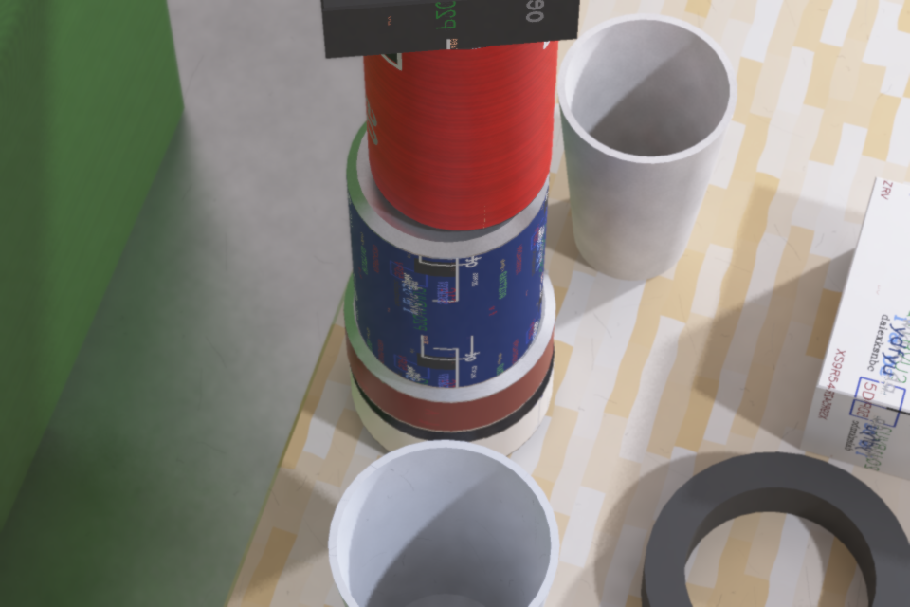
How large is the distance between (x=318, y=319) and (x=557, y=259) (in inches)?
32.92

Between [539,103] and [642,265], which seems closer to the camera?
[539,103]

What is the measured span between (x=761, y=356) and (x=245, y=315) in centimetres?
89.5

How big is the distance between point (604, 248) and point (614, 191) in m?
0.057

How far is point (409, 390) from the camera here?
3.368 feet

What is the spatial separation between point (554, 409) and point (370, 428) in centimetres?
7.9

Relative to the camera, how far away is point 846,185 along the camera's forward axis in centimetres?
115.1

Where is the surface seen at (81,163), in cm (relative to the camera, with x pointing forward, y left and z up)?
(182.4, 26.1, 9.8)

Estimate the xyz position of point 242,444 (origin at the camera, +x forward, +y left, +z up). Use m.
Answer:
(1.905, 0.155, -0.103)

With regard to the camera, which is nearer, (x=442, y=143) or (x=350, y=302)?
(x=442, y=143)

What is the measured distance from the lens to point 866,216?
107.6 centimetres

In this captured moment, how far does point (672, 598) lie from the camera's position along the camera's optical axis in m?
1.030

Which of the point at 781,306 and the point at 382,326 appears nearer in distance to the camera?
the point at 382,326

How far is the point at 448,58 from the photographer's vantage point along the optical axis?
83.2 centimetres

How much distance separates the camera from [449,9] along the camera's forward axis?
0.801m

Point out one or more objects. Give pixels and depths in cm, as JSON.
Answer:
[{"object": "cup", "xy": [642, 112], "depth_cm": 110.7}]

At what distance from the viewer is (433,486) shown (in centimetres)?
98.5

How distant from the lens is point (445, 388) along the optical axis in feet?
3.343
